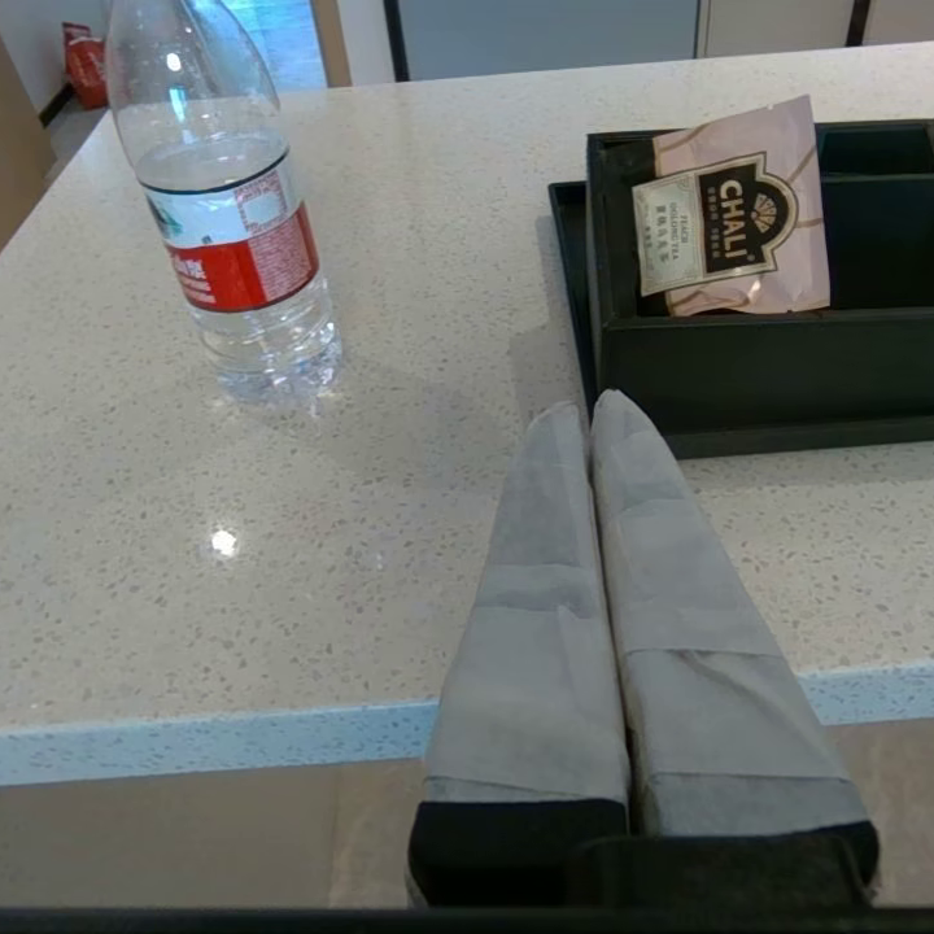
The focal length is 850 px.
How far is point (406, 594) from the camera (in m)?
0.331
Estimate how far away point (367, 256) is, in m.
0.511
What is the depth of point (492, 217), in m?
0.535
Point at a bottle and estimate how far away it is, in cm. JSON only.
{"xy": [192, 95], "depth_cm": 30.7}
